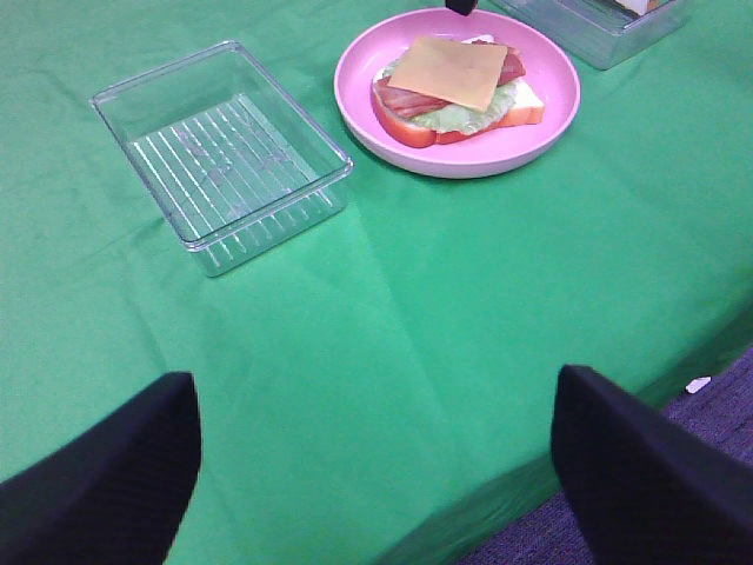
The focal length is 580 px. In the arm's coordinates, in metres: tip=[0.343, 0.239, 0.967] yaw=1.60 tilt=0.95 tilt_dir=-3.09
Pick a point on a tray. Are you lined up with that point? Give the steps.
Tray: at (241, 171)
Going straight down, the gripper lands at: (374, 557)
Gap right in the picture ≈ -0.113 m
Gap up in the picture ≈ 0.288 m
Picture right, in the arm's axes = (cos(yaw), sin(yaw)) = (cos(1.60), sin(1.60)) = (-0.029, 1.000)
Picture up, in the arm's axes = (-sin(yaw), cos(yaw)) = (-1.000, -0.029)
Move = gap right · picture right + gap up · picture up = -0.113 · (-0.029, 1.000) + 0.288 · (-1.000, -0.029) = (-0.285, -0.121) m
New position = tip + move = (0.343, 0.239) + (-0.285, -0.121) = (0.058, 0.118) m
Length of the move = √((-0.285)² + (-0.121)²) = 0.310 m
Lined up (within 0.02 m)? 0.310 ≥ 0.02, so no
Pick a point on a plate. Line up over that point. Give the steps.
Plate: at (495, 152)
Going straight down, the gripper lands at: (374, 557)
Gap right in the picture ≈ 0.101 m
Gap up in the picture ≈ 0.304 m
Picture right, in the arm's axes = (cos(yaw), sin(yaw)) = (cos(1.60), sin(1.60)) = (-0.029, 1.000)
Picture up, in the arm's axes = (-sin(yaw), cos(yaw)) = (-1.000, -0.029)
Move = gap right · picture right + gap up · picture up = 0.101 · (-0.029, 1.000) + 0.304 · (-1.000, -0.029) = (-0.307, 0.092) m
New position = tip + move = (0.343, 0.239) + (-0.307, 0.092) = (0.036, 0.331) m
Length of the move = √((-0.307)² + 0.092²) = 0.320 m
Lined up to begin with (within 0.02 m)? 0.320 ≥ 0.02, so no
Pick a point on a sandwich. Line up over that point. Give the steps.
Sandwich: at (451, 91)
Going straight down, the gripper lands at: (374, 557)
Gap right in the picture ≈ 0.063 m
Gap up in the picture ≈ 0.350 m
Picture right, in the arm's axes = (cos(yaw), sin(yaw)) = (cos(1.60), sin(1.60)) = (-0.029, 1.000)
Picture up, in the arm's axes = (-sin(yaw), cos(yaw)) = (-1.000, -0.029)
Move = gap right · picture right + gap up · picture up = 0.063 · (-0.029, 1.000) + 0.350 · (-1.000, -0.029) = (-0.352, 0.053) m
New position = tip + move = (0.343, 0.239) + (-0.352, 0.053) = (-0.009, 0.292) m
Length of the move = √((-0.352)² + 0.053²) = 0.356 m
Lined up to begin with (within 0.02 m)? 0.356 ≥ 0.02, so no
